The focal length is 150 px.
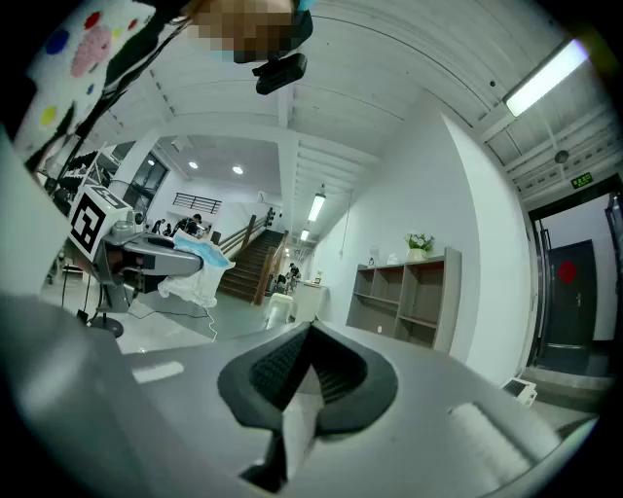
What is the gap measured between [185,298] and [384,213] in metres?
1.51

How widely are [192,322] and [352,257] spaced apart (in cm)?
206.0

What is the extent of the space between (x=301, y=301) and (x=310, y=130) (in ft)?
7.67

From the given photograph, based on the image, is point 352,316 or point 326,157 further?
point 326,157

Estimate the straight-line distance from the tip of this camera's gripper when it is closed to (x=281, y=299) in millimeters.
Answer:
2368

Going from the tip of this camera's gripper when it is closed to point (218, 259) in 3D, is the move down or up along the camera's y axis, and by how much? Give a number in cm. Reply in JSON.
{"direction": "up", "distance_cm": 3.9}

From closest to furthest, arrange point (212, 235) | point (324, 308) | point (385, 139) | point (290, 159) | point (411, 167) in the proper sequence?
point (411, 167), point (385, 139), point (290, 159), point (324, 308), point (212, 235)

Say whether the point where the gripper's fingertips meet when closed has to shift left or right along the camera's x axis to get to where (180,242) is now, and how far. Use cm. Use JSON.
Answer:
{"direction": "left", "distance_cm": 16.9}

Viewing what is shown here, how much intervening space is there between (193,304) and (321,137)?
9.219ft

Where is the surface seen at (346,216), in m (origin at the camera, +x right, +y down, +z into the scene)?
(0.622, -0.600, 2.616)

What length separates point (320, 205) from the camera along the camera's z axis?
9.010 ft

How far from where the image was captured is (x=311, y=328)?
0.10m

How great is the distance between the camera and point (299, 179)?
2696 millimetres

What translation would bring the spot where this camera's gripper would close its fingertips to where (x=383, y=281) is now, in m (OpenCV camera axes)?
(0.536, 0.190, 0.914)

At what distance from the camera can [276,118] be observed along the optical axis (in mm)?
1474

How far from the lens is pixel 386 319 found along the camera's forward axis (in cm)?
91.3

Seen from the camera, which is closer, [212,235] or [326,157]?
[326,157]

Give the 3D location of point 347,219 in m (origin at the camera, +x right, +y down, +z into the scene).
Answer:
(0.614, -0.525, 2.514)

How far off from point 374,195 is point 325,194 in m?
1.49

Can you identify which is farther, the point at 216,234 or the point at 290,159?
the point at 216,234

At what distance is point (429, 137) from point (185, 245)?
4.894 ft

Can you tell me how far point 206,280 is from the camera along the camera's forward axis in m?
0.18

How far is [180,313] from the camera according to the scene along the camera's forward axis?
4.244 ft

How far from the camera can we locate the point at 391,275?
1.01m

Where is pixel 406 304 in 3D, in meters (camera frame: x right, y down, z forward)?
(0.511, 0.303, 0.689)

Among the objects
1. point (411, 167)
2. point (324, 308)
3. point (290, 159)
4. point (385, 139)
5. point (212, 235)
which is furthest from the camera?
point (212, 235)

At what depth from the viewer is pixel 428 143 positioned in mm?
786
